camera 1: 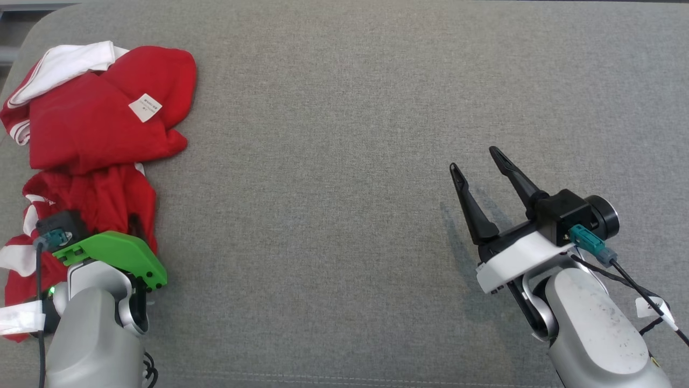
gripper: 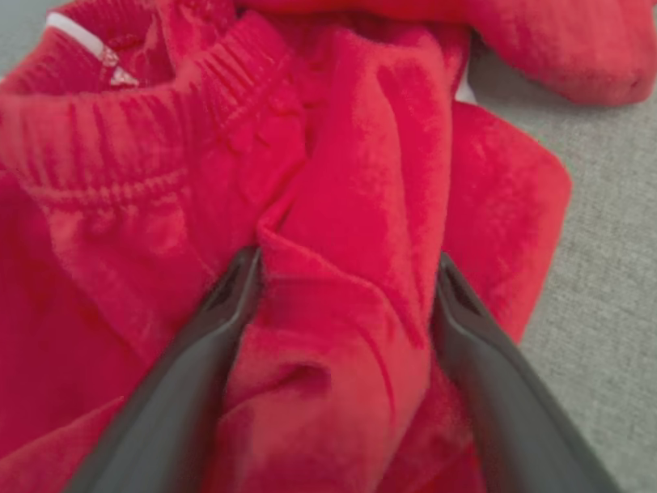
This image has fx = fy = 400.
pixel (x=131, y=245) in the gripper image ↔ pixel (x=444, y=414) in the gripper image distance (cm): 7.8
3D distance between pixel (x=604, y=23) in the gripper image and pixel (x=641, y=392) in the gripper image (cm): 9.1
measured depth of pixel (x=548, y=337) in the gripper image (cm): 9.5
